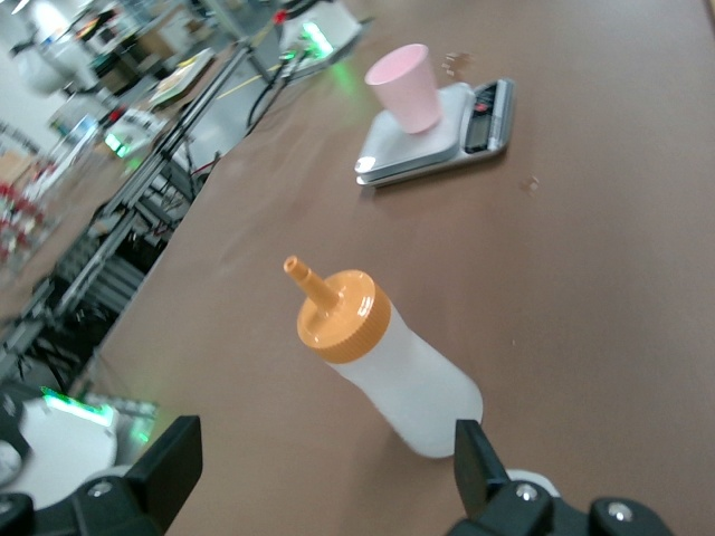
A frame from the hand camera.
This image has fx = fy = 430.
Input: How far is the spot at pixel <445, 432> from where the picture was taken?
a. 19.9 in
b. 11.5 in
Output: b
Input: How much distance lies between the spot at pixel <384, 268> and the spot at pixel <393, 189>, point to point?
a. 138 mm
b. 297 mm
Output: a
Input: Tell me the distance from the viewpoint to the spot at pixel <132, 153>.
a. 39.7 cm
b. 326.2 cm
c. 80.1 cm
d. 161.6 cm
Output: d
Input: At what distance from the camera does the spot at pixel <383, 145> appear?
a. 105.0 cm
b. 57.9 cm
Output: b
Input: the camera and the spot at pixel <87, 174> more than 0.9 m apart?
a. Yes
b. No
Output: a
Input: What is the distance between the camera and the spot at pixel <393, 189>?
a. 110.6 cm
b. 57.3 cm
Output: b
